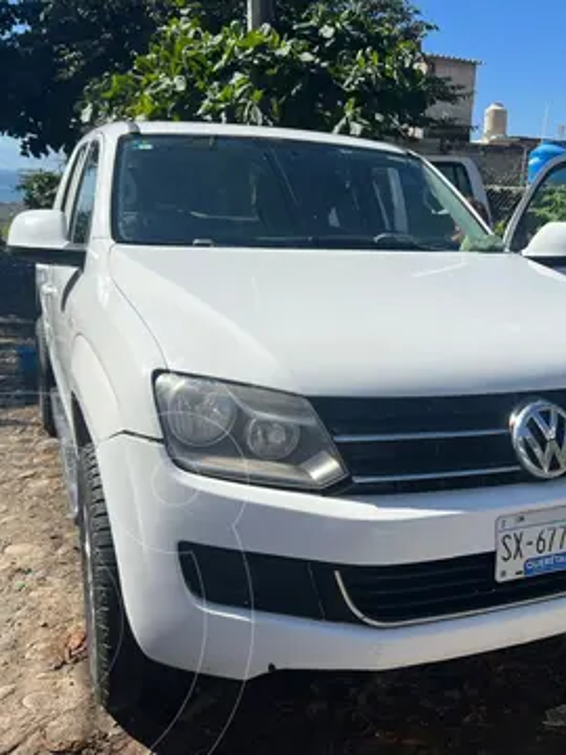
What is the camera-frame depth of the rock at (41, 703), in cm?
255.9
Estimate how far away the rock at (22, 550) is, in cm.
354.5
